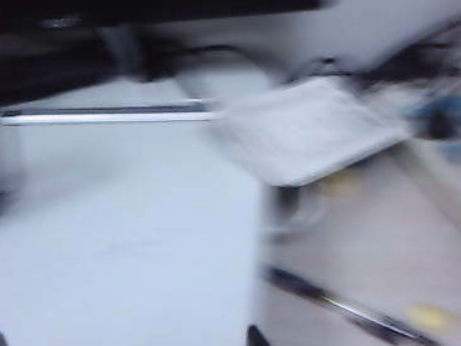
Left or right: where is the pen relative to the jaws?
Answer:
Right!
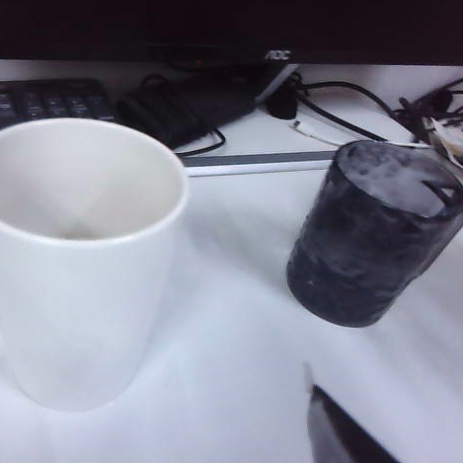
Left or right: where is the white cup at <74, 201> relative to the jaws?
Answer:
Left!
